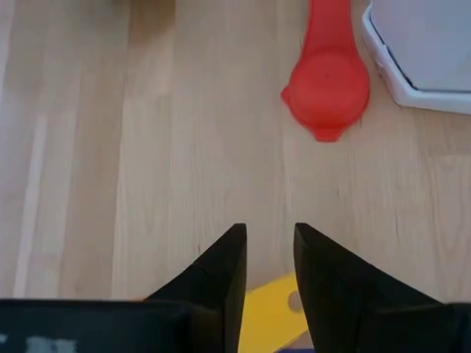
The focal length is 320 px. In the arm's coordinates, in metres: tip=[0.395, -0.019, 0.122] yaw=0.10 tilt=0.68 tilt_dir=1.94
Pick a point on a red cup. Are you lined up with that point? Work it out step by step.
Red cup: at (325, 82)
Going straight down, the gripper lands at: (291, 259)
Offset right in the image ≈ 0.032 m
Offset up in the image ≈ 0.115 m
Image right, in the arm's axes = (cos(yaw), sin(yaw)) = (cos(0.10), sin(0.10)) = (0.995, 0.100)
Image up, in the arm's axes = (-sin(yaw), cos(yaw)) = (-0.100, 0.995)
Move = offset right * image right + offset up * image up = 0.032 * (0.995, 0.100) + 0.115 * (-0.100, 0.995) = (0.020, 0.118) m
Goal = tip + move = (0.395, -0.019) + (0.020, 0.118) = (0.415, 0.099) m
Length of the move = sqrt(0.020^2 + 0.118^2) = 0.120 m
Lined up (within 0.02 m)? 0.120 >= 0.02, so no
